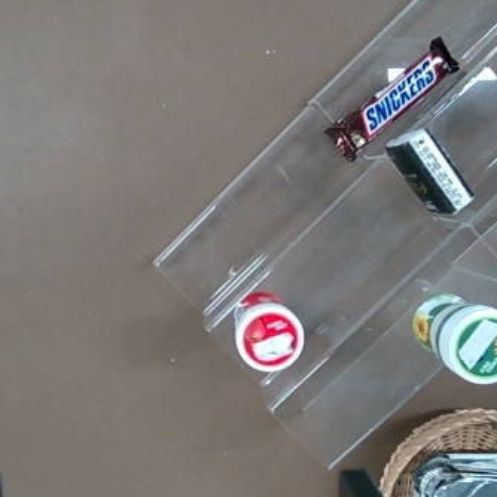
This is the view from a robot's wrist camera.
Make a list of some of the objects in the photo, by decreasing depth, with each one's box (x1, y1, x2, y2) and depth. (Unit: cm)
- chocolate bar: [326, 37, 460, 161]; 49.9 cm
- white red container: [235, 292, 305, 372]; 43.1 cm
- chocolate bar: [385, 129, 475, 214]; 43.1 cm

